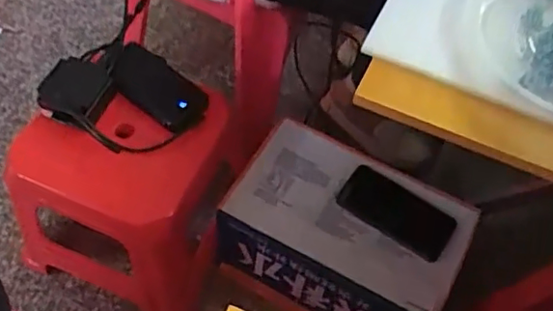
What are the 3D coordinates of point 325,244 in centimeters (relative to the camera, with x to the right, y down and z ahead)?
(6.9, 12.5, 83.7)

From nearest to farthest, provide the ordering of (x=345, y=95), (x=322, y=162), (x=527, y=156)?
(x=527, y=156), (x=322, y=162), (x=345, y=95)

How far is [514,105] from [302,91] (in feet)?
2.377

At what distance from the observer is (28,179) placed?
0.777 m

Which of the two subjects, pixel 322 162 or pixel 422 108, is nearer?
pixel 422 108

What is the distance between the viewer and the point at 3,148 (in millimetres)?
1139

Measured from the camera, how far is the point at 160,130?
2.709ft

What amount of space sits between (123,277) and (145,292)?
0.042 m

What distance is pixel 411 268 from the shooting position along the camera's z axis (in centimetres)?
82.7

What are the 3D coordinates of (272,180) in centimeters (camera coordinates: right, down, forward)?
(-0.6, 3.7, 89.1)

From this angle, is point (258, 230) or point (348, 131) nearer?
point (258, 230)

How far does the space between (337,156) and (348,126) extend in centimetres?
25.6

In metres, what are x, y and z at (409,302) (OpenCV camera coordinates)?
(0.176, 0.195, 0.788)

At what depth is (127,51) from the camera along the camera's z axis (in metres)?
0.866

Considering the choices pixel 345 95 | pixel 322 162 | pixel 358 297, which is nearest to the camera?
pixel 358 297

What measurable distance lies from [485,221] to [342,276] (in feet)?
1.252

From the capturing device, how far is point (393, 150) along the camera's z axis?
1.129m

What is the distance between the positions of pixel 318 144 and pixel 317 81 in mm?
322

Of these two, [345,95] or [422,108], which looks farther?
[345,95]

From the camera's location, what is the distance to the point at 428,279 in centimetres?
81.1

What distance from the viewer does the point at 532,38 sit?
61.3 centimetres

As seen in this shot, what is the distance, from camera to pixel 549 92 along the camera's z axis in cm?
57.0

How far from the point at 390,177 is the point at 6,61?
0.844m
